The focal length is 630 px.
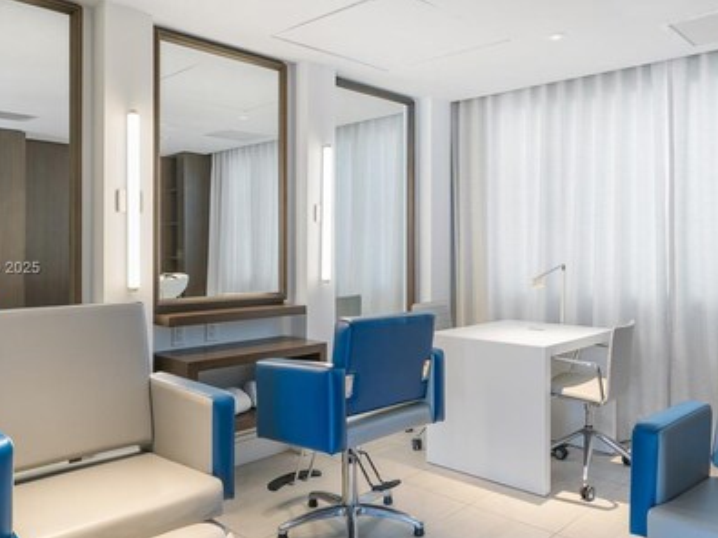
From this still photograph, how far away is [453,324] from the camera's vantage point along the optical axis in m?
4.99

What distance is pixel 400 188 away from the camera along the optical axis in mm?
4755

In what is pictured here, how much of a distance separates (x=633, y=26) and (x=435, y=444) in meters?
2.51

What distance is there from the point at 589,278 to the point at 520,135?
1161 mm

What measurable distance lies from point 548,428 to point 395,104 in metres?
2.70

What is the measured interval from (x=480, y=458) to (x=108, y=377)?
2021 mm

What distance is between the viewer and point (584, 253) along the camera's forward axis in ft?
13.5

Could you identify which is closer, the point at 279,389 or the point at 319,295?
the point at 279,389

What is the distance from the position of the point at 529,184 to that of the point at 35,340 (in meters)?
3.35

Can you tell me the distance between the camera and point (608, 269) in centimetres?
399

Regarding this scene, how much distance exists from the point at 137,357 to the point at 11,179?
1142 mm

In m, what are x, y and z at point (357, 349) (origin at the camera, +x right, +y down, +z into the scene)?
(0.00, 0.32, 2.44)

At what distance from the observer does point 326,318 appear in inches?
159

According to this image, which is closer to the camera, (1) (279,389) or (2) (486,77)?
(1) (279,389)

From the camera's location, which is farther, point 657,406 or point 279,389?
point 657,406

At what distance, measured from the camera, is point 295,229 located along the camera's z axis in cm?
391

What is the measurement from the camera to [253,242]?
12.3 feet

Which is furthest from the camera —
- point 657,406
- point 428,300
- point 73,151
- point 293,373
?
point 428,300

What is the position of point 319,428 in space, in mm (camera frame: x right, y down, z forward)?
(-151, 617, 2436)

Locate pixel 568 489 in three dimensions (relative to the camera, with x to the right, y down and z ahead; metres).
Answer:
(1.09, 1.15, 3.20)

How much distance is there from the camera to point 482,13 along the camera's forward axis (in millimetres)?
3051

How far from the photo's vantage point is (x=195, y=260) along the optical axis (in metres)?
3.49

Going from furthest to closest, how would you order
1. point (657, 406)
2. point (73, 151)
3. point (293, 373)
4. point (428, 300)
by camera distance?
point (428, 300) > point (657, 406) > point (73, 151) > point (293, 373)
